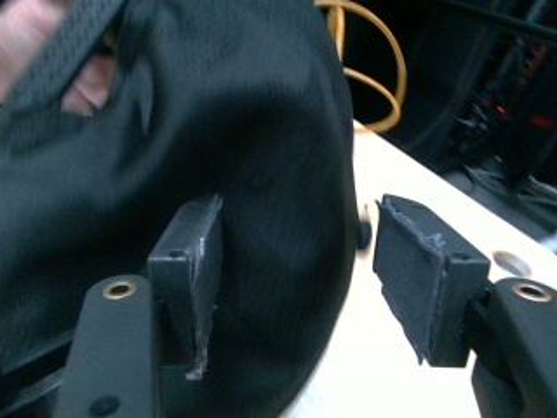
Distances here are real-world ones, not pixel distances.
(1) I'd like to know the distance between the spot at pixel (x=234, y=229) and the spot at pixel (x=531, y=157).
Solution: 191.1 cm
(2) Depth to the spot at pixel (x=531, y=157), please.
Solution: 166.4 cm
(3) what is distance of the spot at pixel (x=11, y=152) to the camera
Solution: 12.0 cm
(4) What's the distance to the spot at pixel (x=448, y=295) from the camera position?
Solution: 7.4 cm
